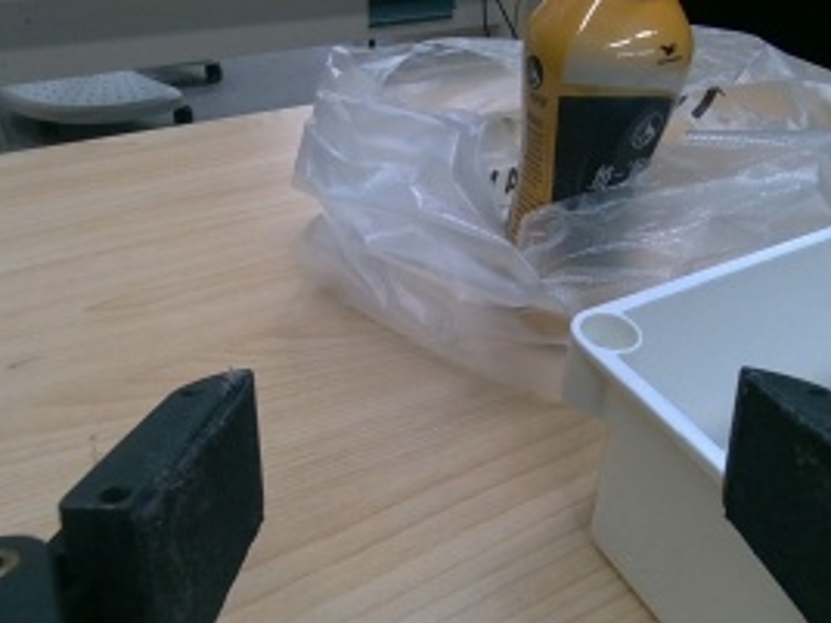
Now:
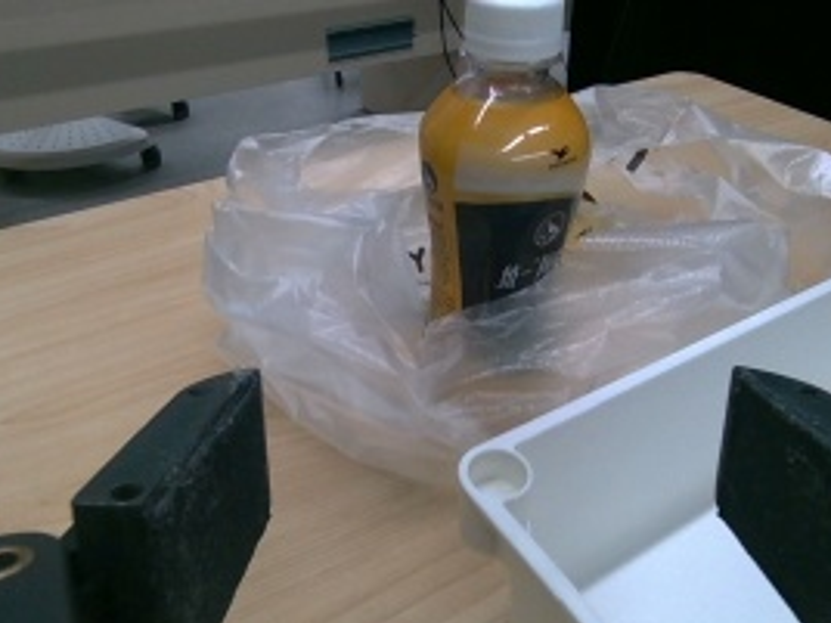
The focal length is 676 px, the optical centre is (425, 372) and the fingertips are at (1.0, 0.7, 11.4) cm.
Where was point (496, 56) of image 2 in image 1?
out of view
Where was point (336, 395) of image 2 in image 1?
[439, 270]
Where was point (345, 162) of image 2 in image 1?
[423, 86]
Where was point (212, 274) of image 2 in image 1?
[312, 161]
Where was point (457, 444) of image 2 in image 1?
[566, 310]
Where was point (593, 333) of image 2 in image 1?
[696, 218]
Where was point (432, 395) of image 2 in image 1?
[539, 269]
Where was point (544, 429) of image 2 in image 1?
[651, 299]
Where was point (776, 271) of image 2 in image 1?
out of view
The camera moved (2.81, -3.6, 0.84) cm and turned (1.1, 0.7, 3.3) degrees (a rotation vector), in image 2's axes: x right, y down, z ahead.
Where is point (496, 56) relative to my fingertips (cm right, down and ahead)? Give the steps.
In image 1: out of view, so can't triangulate
Depth by eye ≈ 20.0 cm
Right of the camera = (x - centre x) * depth / focal length = (496 - 425) * 20.0 / 676 = 2.1 cm
Down from the camera = (y - centre y) * depth / focal length = (56 - 372) * 20.0 / 676 = -9.3 cm
Offset = (right, down, depth) - fingertips = (2.1, -9.3, 20.0) - (1.0, 0.7, 11.4) = (1.1, -10.0, 8.6) cm
Between the fingers? no
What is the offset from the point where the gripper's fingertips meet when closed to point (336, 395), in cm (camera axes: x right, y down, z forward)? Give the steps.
In image 1: (439, 270)
Lens distortion: small
With the camera's turn undone = (439, 270) rotated by (-1.1, -0.7, -3.3) degrees = (425, 283)
Shift in y = 283 - 395 = -112 px
Pixels from centre = 283 - 372 = -89 px
Depth = (focal length * move down - pixels from centre * move ahead) / shift = (676 * (-3.6) - (-89) * 0.84) / (-112) = (-2433.6 - (-74.76)) / (-112) = -2358.84 / (-112) = 21.1 cm
Right of the camera = (x - centre x) * depth / focal length = (336 - 425) * 21.1 / 676 = -2.8 cm
Down from the camera = (y - centre y) * depth / focal length = (395 - 372) * 21.1 / 676 = 0.7 cm
Offset = (right, down, depth) - fingertips = (-2.8, 0.7, 21.1) - (1.0, 0.7, 11.4) = (-3.8, 0.0, 9.7) cm
Between the fingers? no
